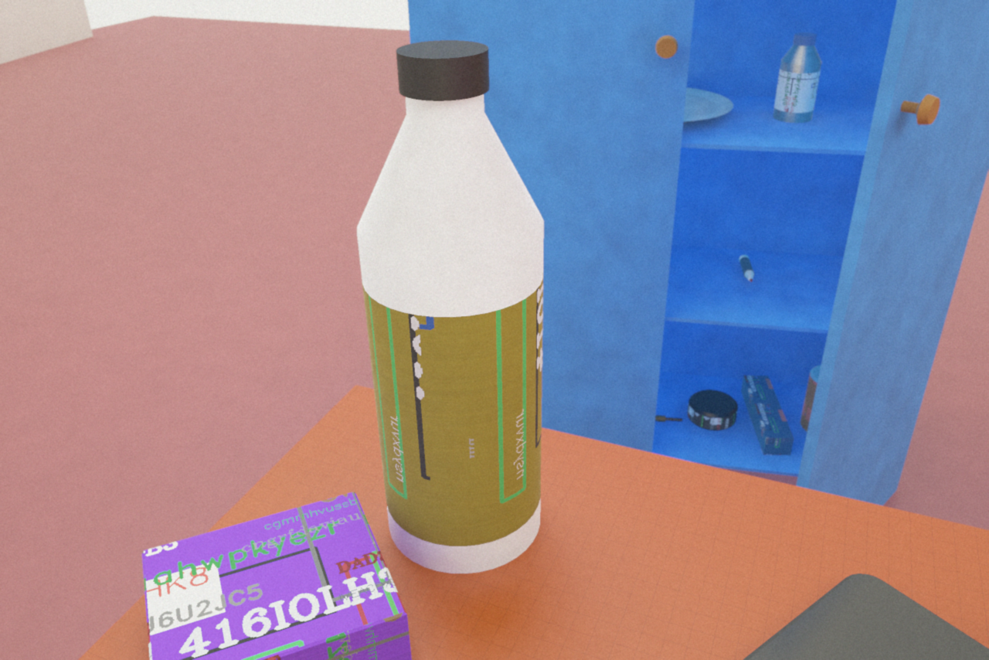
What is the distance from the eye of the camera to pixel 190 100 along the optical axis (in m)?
3.58

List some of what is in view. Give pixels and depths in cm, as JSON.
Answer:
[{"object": "bottle", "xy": [454, 321], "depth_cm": 27.8}]

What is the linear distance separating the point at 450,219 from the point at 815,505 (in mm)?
219

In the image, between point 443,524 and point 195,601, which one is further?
point 443,524

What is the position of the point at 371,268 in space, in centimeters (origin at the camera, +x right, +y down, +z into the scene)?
(-4.2, -2.1, 28.4)

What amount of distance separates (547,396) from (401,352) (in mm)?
1066

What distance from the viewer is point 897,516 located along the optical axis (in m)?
0.36

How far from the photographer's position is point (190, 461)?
1.40 m

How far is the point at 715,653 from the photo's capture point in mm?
300

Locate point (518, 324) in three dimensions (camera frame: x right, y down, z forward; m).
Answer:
(0.009, -0.002, 0.290)

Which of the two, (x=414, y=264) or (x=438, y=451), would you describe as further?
(x=438, y=451)

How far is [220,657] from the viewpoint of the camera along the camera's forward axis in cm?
26.9

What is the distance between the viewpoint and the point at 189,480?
1.36 m

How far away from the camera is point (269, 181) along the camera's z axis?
264.5 centimetres

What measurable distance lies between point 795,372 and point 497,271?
1.40 metres

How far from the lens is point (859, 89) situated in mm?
1288

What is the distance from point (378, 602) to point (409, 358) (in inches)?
3.37

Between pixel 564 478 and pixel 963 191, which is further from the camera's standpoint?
pixel 963 191
